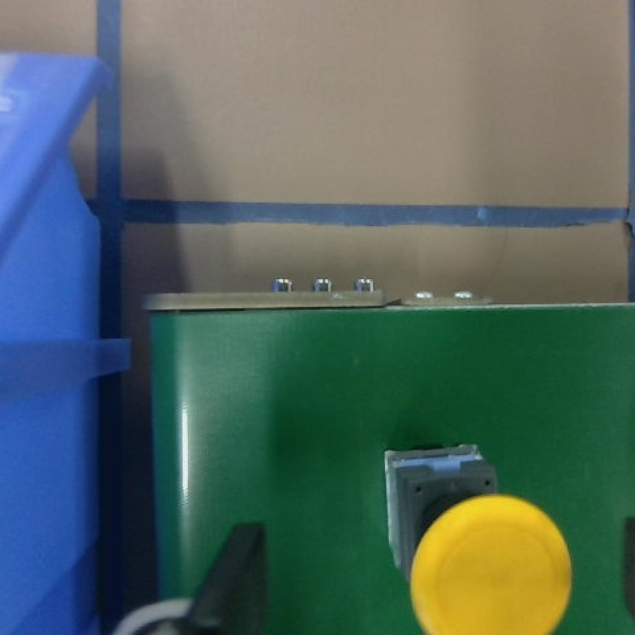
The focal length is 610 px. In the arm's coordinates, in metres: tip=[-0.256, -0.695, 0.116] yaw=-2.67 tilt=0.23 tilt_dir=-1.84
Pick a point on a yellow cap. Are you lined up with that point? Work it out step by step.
Yellow cap: at (490, 565)
Where the gripper would land: (440, 539)
Error right in the picture ~ 0.009 m
Error up in the picture ~ -0.002 m
Picture right, in the arm's axes = (cos(yaw), sin(yaw)) = (cos(-2.67), sin(-2.67)) = (-0.891, -0.454)
Picture up, in the arm's axes = (-sin(yaw), cos(yaw)) = (0.454, -0.891)
Move = error right * picture right + error up * picture up = 0.009 * (-0.891, -0.454) + (-0.002) * (0.454, -0.891) = (-0.009, -0.002) m
Target = tip + move = (-0.256, -0.695) + (-0.009, -0.002) = (-0.265, -0.697) m
Distance to move = sqrt((-0.009)**2 + (-0.002)**2) = 0.009 m
Lined up (within 0.02 m)? 0.009 < 0.02, so yes
